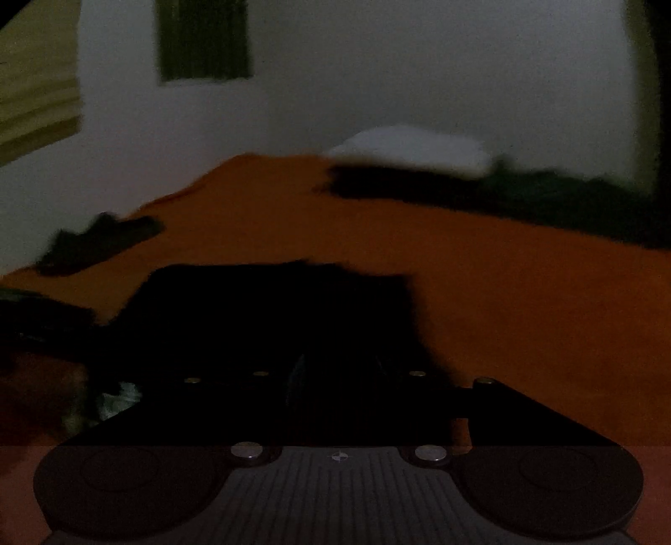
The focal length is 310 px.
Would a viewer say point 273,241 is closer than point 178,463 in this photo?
No

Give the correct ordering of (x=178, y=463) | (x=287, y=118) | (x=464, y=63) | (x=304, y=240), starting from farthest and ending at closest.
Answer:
(x=287, y=118) > (x=464, y=63) > (x=304, y=240) > (x=178, y=463)

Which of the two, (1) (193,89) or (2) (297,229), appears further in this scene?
(1) (193,89)

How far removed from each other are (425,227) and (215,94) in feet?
3.531

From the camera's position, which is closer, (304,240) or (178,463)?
(178,463)

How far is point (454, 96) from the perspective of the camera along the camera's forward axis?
937 millimetres

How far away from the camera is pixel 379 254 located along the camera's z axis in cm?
44.0

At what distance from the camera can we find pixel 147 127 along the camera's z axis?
2.656 ft

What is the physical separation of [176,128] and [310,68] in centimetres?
60.5

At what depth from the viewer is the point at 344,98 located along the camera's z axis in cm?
109.0

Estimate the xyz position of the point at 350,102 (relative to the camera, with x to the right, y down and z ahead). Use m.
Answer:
(0.034, -0.764, 1.089)

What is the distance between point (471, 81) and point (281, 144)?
2.783 ft

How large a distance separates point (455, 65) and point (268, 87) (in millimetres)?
813

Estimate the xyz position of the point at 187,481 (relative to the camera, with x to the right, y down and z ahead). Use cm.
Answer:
(-2.9, 3.6, 4.6)

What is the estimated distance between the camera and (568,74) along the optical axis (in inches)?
27.60

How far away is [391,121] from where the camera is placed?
3.516 ft

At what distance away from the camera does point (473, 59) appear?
0.834 metres

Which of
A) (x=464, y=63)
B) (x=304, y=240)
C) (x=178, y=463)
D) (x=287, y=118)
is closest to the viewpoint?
(x=178, y=463)

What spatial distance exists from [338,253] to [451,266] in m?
0.161

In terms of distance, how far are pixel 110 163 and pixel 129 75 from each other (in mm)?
316

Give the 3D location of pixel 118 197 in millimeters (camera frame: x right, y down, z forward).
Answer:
(-732, -310, 795)

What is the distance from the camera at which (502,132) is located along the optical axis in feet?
3.059

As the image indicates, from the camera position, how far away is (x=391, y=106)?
3.419 feet
